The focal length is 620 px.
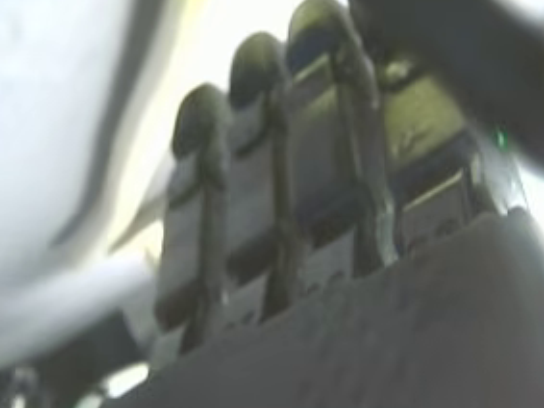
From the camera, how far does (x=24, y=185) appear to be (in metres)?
0.30

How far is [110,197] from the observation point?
1.148 ft

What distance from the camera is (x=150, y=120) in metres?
0.27

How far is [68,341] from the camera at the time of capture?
826 mm
